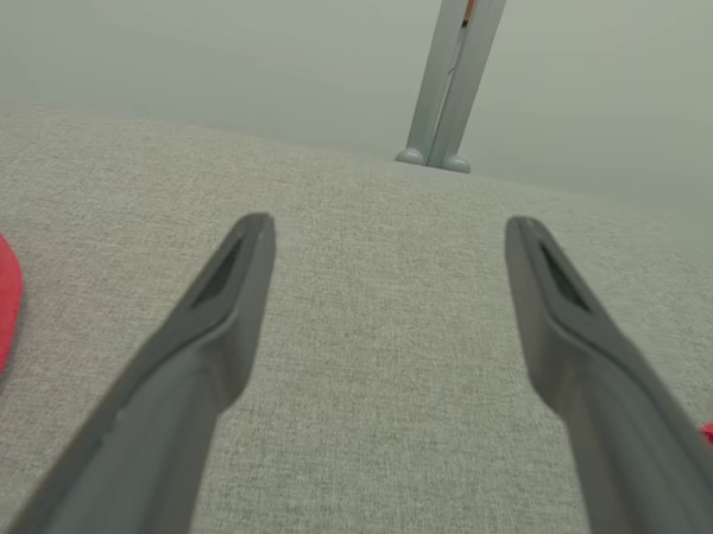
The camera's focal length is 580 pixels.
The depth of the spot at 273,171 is 394mm.
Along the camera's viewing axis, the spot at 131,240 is 303mm out.
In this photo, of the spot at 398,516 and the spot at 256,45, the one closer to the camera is the spot at 398,516.
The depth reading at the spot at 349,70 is 712mm.
